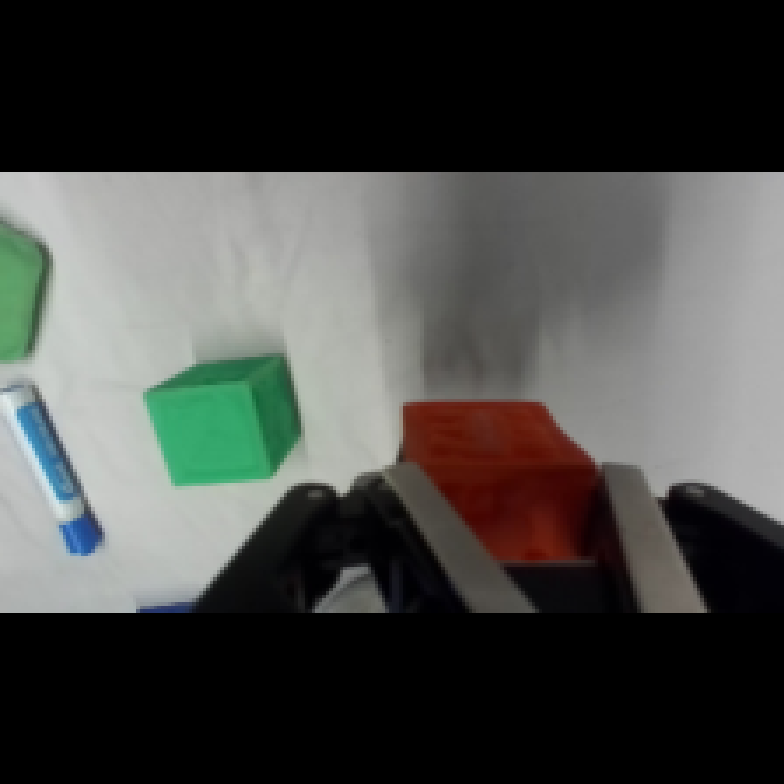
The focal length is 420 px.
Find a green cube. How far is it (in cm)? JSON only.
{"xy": [222, 418], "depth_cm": 20.9}
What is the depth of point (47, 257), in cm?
23.9
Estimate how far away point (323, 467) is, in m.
0.268
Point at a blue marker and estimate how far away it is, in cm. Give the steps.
Location: (50, 470)
Endpoints: (12, 385), (91, 552)
Size in the image = √((91 − 12)² + (552 − 385)²) = 185 px
Actual size ≈ 12.1 cm
Distance = focal length × actual size ÷ size in the image = 420 × 12.1 ÷ 185 = 27.5 cm
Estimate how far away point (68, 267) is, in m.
0.241
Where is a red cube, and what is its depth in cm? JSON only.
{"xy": [488, 453], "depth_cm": 12.0}
